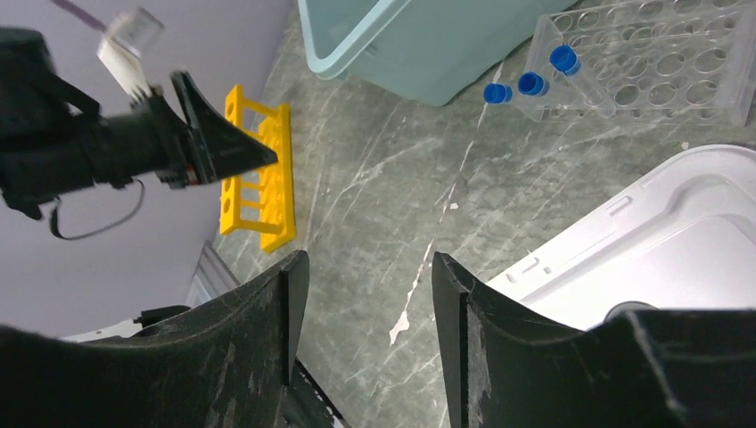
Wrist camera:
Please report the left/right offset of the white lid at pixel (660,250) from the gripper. right by 171 mm
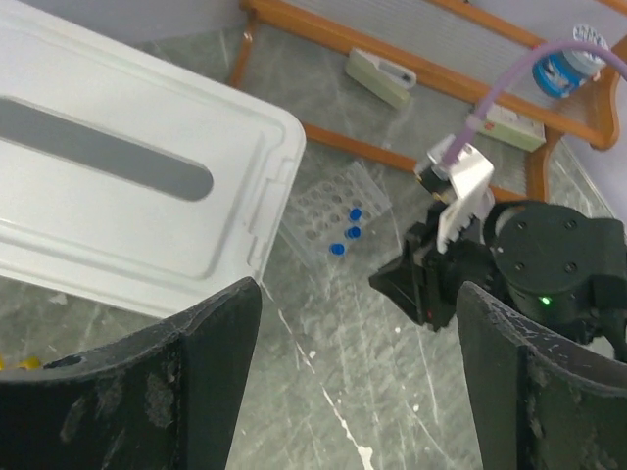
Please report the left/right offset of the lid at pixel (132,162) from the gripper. left by 186 mm
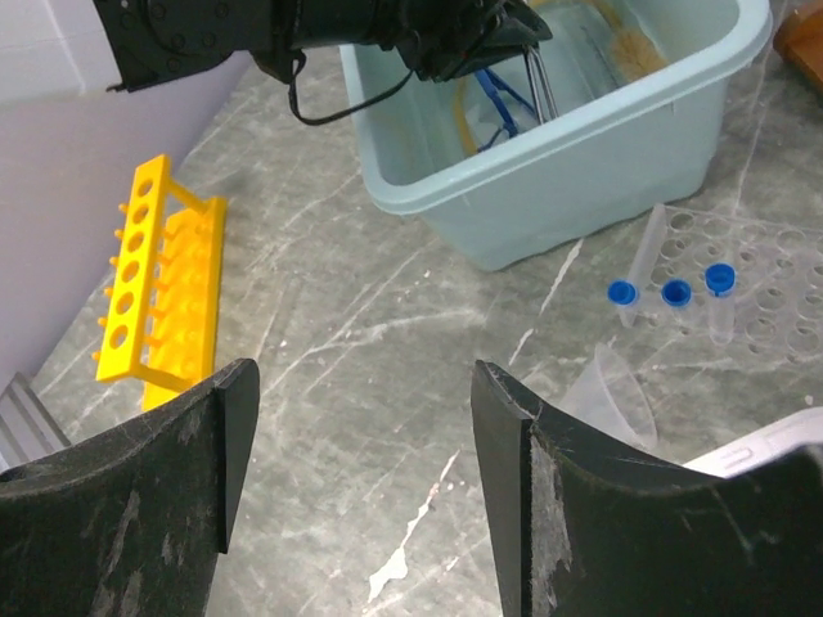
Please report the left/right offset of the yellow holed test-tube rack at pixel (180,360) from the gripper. left by 191 mm
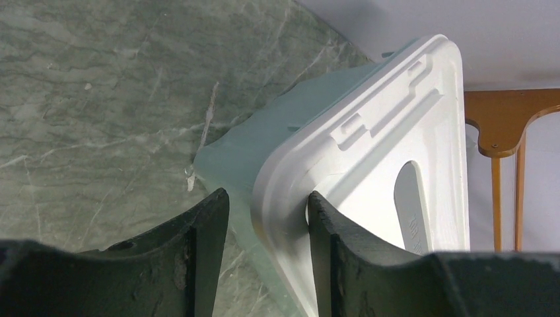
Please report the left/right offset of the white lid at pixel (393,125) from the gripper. right by 77 mm
